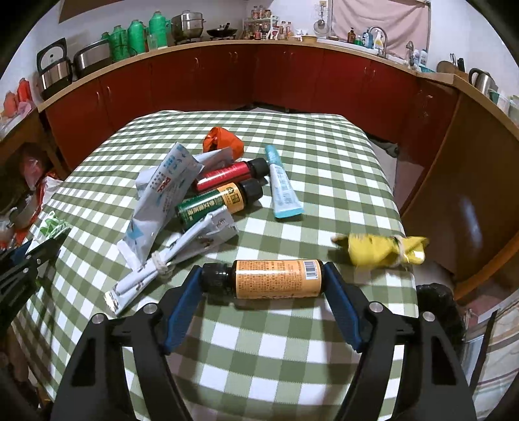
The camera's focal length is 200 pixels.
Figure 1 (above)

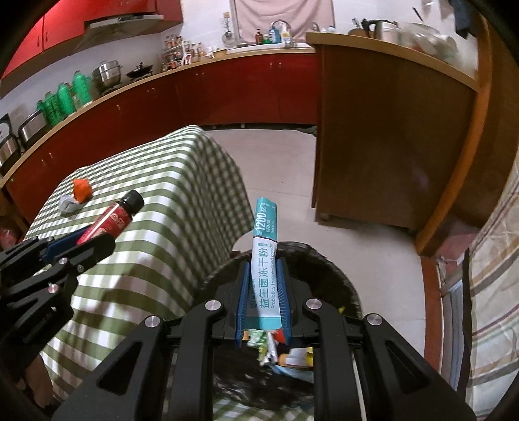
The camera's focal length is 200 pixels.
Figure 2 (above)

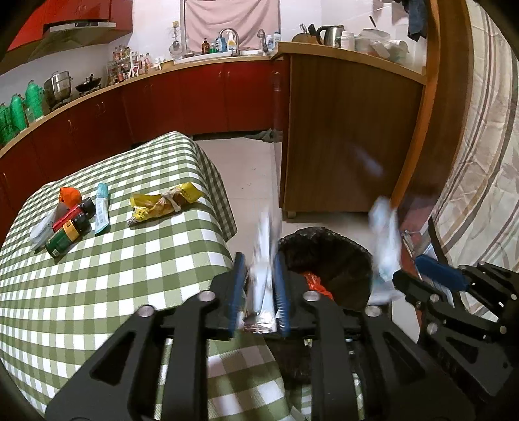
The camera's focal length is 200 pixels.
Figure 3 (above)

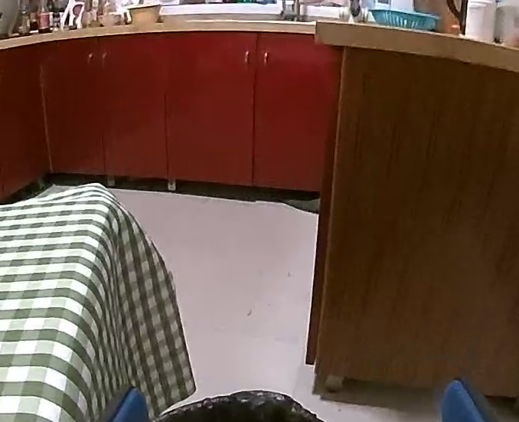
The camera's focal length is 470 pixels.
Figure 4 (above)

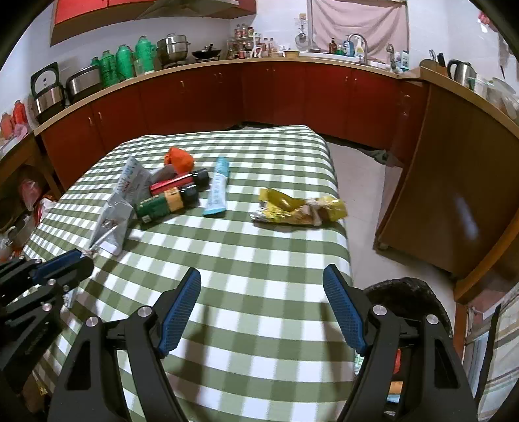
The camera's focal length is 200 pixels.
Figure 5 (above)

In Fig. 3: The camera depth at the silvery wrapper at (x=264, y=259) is 11.5 cm.
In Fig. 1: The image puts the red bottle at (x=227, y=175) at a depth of 16.3 cm.
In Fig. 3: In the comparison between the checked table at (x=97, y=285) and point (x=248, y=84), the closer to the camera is the checked table at (x=97, y=285).
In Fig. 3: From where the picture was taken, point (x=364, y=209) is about 90.7 cm away.
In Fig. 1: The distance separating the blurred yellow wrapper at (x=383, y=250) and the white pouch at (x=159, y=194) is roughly 15.7 cm.
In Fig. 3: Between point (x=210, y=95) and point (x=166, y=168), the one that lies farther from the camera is point (x=210, y=95).
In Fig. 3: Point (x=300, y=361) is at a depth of 20.8 cm.
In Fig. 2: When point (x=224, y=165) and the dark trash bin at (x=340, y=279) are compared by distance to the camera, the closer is the dark trash bin at (x=340, y=279).
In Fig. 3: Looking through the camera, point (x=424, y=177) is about 64.5 cm away.
